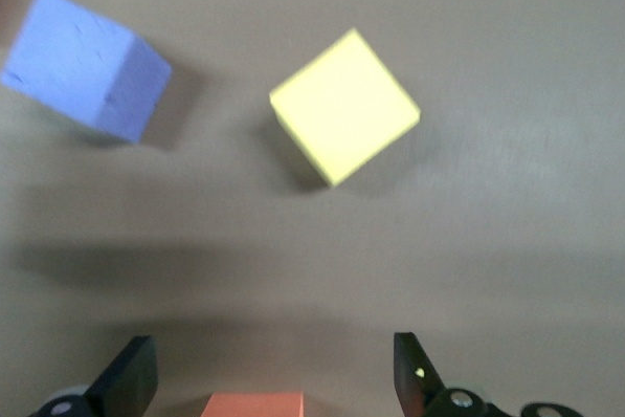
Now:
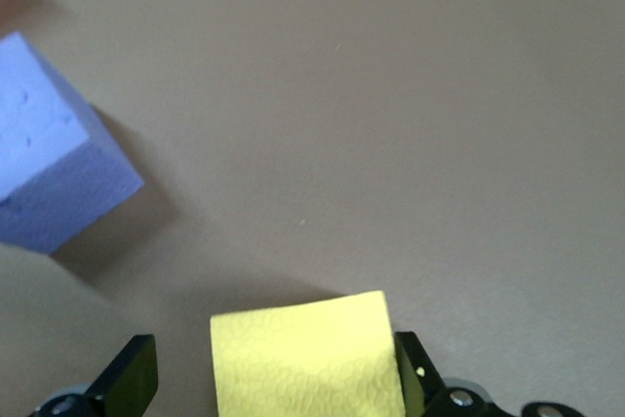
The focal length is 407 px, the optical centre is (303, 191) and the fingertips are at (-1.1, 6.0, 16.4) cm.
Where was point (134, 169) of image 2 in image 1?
[163, 58]
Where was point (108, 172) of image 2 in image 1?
[151, 63]
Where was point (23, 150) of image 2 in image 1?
[99, 63]
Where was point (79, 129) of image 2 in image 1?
[125, 33]
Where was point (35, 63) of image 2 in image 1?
[68, 3]
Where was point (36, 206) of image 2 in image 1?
[123, 99]
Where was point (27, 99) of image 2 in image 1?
[80, 29]
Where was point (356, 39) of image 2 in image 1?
out of view
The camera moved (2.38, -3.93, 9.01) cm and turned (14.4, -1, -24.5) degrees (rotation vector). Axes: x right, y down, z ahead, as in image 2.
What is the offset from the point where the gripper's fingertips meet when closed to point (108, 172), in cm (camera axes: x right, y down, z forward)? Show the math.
Same point in image 1: (151, 63)
Lens distortion: small
With the camera's turn undone = (151, 63) rotated by (-14.4, 1, 24.5) degrees = (209, 121)
Shift in x = 209 - 108 = 101 px
Pixels from centre = 209 - 303 = -94 px
Depth = (focal length · move right - pixels from centre · move ahead) / shift = (407 · 2.38 - (-94) · 9.01) / 101 = (968.66 - (-846.94)) / 101 = 1815.6 / 101 = 18.0 cm
Right of the camera = (x - centre x) · depth / focal length = (108 - 303) · 18.0 / 407 = -8.6 cm
Down from the camera = (y - centre y) · depth / focal length = (172 - 191) · 18.0 / 407 = -0.8 cm
Offset = (right, down, depth) - fingertips = (-8.6, -0.8, 18.0) - (-1.1, 6.0, 16.4) = (-7.5, -6.8, 1.6) cm
Would closing now pinch that exact spot? no
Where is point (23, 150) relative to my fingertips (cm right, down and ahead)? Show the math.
Same point in image 1: (99, 63)
Lens distortion: small
With the camera's turn undone = (99, 63) rotated by (-14.4, 1, 24.5) degrees = (166, 102)
Shift in x = 166 - 23 = 143 px
Pixels from centre = 166 - 303 = -137 px
Depth = (focal length · move right - pixels from centre · move ahead) / shift = (407 · 2.38 - (-137) · 9.01) / 143 = (968.66 - (-1234.37)) / 143 = 2203.03 / 143 = 15.4 cm
Right of the camera = (x - centre x) · depth / focal length = (23 - 303) · 15.4 / 407 = -10.6 cm
Down from the camera = (y - centre y) · depth / focal length = (150 - 191) · 15.4 / 407 = -1.6 cm
Offset = (right, down, depth) - fingertips = (-10.6, -1.6, 15.4) - (-1.1, 6.0, 16.4) = (-9.5, -7.6, -1.0) cm
Would closing now pinch that exact spot? no
